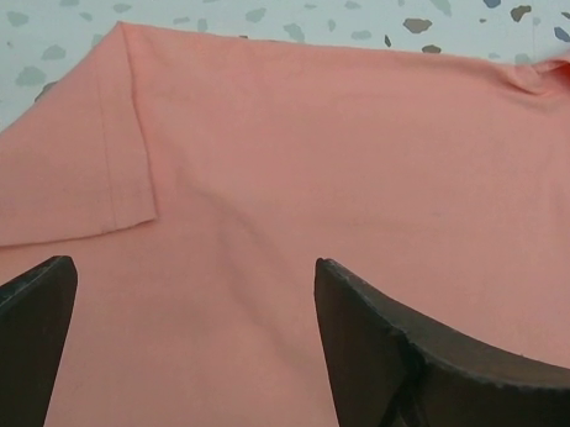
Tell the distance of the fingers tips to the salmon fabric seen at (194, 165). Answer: 0.145 m
